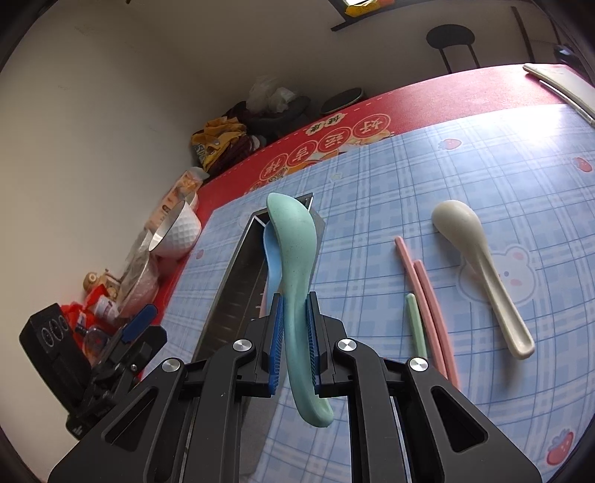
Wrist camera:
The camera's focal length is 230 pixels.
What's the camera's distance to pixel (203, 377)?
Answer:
~6.6 cm
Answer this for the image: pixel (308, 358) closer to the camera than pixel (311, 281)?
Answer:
yep
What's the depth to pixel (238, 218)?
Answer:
~41.4 cm
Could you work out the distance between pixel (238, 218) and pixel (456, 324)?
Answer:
~37.7 cm
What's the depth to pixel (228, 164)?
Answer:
~80.2 cm
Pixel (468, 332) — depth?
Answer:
~11.0 cm
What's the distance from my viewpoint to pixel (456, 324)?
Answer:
~11.9 cm
